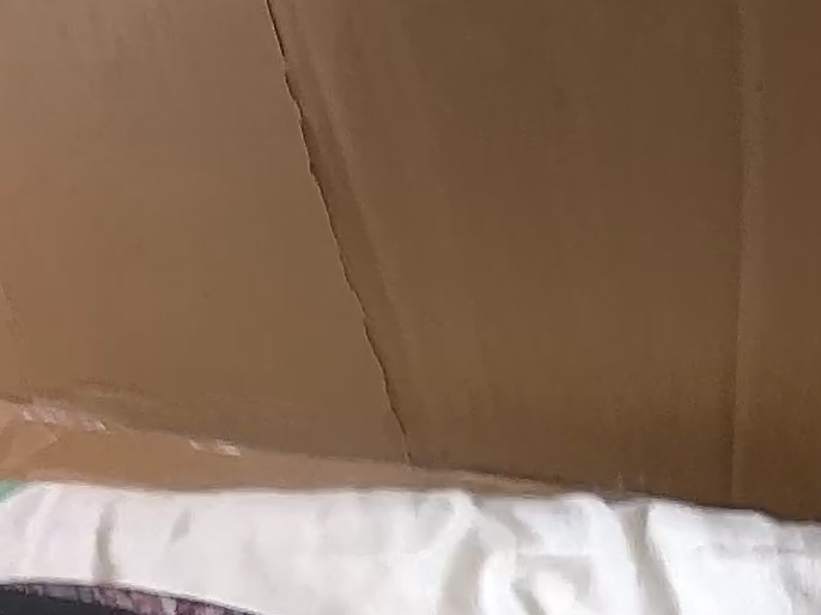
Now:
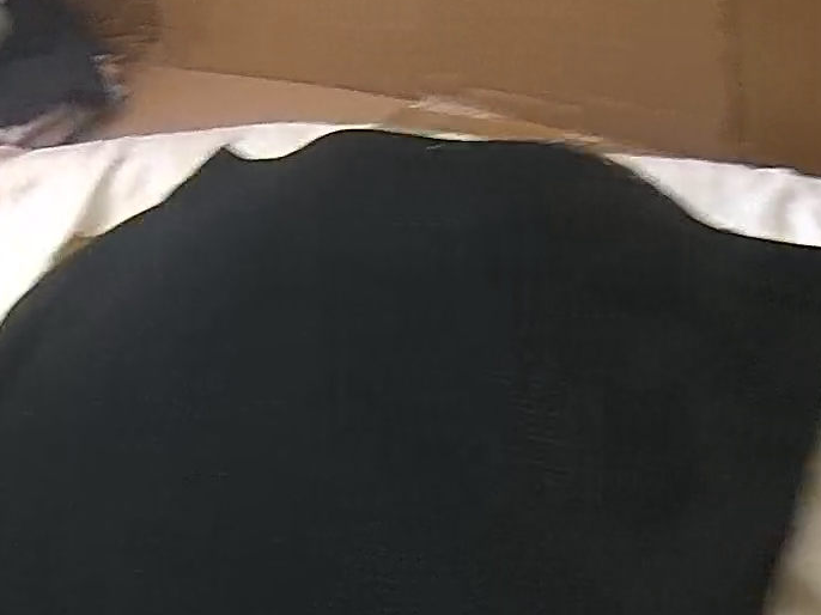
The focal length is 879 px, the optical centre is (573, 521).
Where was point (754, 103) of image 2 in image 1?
[426, 385]
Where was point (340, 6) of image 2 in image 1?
out of view
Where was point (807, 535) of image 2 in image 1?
out of view
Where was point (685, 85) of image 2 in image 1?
[328, 370]
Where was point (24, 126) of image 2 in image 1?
out of view
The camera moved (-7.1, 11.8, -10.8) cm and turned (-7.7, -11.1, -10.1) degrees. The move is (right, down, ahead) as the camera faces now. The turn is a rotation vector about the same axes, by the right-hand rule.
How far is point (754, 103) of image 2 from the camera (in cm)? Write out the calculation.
Match in image 1: (426, 385)
Lens distortion: too large to triangulate
Depth ≈ 39.1 cm
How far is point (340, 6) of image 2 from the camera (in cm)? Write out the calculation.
Match in image 1: out of view, so can't triangulate
Depth ≈ 47.0 cm
